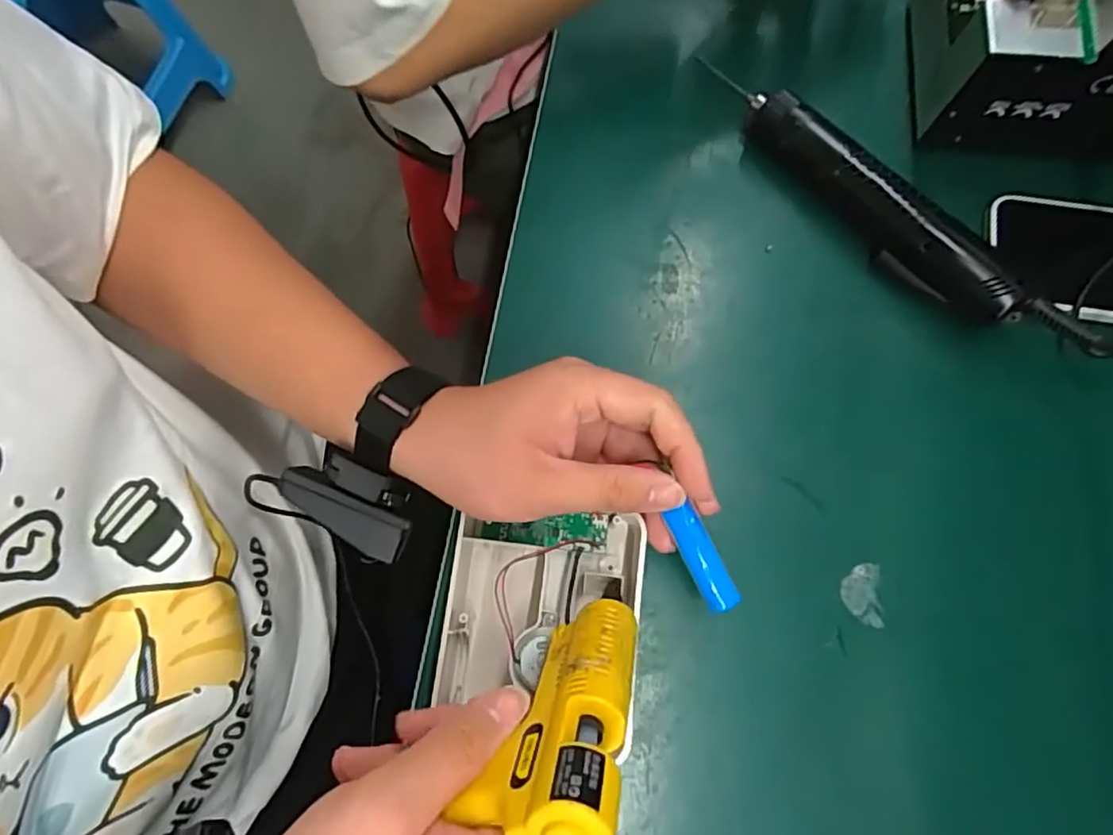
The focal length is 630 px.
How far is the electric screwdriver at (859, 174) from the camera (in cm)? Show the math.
Edges: (697, 56), (1012, 316)
True span across the line of sight ≈ 25.8 cm
Span in the image = sqrt((1012 - 697)^2 + (316 - 56)^2) = 408 px
Depth = focal length * true span / span in the image = 630 * 25.8 / 408 = 39.8 cm
